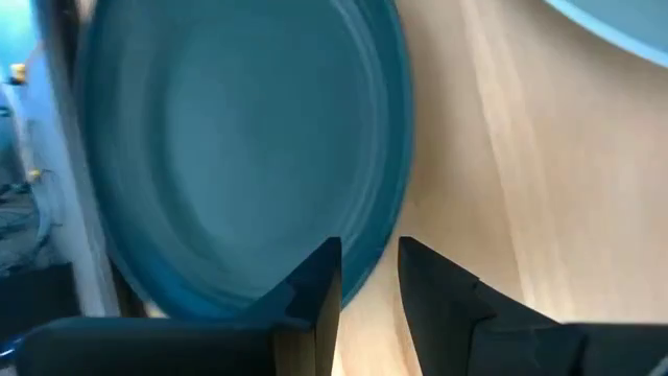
How far away does the navy plate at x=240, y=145 sit from the point where this was shot? No need to be exact.
163 mm
How far is the navy plate laterally from where the fingertips are? No need to be exact.
57 mm left
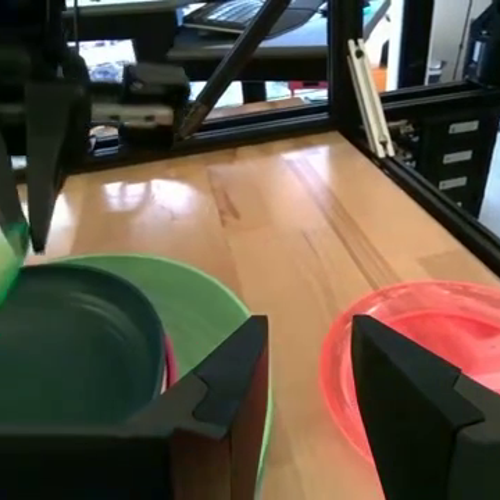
How far away does the pink-red plate at x=471, y=361 sit from the point where this was shot? No need to be exact.
270 mm
How far is the pink-red plate at x=471, y=361 laterally from where the fingertips are? No need to be exact.
113 mm right
